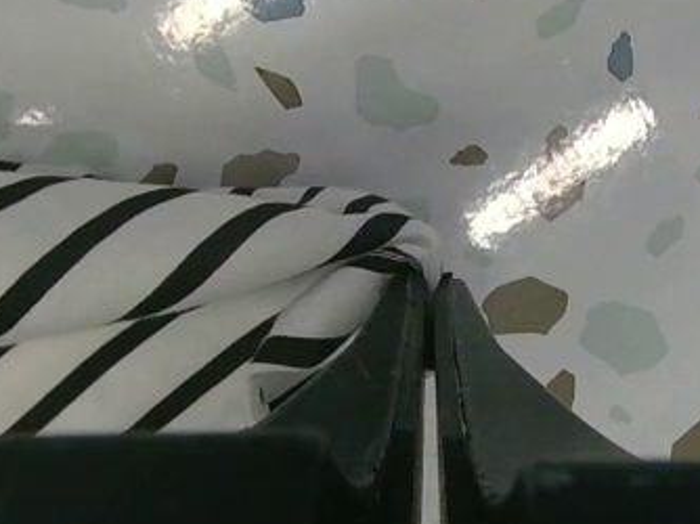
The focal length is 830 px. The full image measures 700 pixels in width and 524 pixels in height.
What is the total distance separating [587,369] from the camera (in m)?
0.21

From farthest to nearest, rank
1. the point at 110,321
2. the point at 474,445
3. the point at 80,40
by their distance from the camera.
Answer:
the point at 110,321, the point at 80,40, the point at 474,445

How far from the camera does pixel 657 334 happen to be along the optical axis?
206mm

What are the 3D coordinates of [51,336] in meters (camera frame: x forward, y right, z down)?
(0.213, -0.073, 0.018)

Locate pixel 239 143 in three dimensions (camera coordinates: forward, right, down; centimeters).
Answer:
(19.4, -2.5, -2.8)

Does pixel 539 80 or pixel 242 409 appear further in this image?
pixel 242 409

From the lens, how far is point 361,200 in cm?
19.2

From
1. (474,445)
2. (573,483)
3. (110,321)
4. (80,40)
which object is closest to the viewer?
(573,483)

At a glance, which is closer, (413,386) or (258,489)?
(258,489)

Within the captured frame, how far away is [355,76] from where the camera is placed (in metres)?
0.19

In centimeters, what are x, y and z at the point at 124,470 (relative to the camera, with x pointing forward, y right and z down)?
(3.5, -0.9, 0.8)

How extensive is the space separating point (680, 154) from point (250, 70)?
0.343 ft

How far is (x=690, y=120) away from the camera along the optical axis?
19.0cm

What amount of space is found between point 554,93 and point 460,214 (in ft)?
0.12

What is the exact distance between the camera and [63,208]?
198mm

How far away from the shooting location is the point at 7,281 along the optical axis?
0.671ft

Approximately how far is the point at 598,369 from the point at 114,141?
13.1 centimetres

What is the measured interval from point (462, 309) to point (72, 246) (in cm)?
11.2

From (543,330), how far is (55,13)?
13.7 cm

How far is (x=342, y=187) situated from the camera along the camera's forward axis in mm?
196

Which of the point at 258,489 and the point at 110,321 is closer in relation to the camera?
the point at 258,489

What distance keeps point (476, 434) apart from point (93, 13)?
14.6 cm

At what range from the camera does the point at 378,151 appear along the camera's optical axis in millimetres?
194
